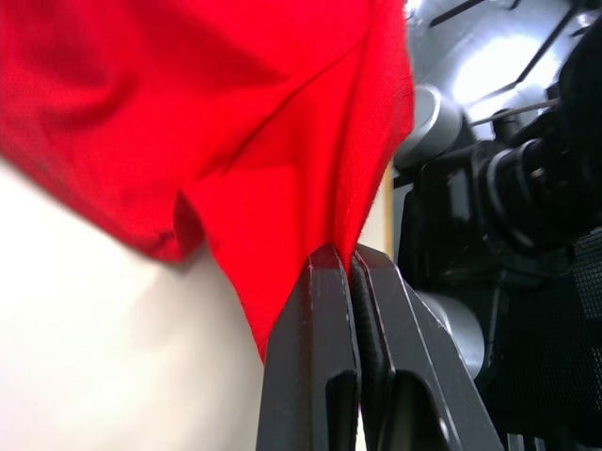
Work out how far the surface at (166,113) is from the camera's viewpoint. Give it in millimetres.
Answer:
About 159 mm
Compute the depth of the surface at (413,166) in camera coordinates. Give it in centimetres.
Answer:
About 40.3 cm
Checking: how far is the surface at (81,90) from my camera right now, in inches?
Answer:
About 5.7 in
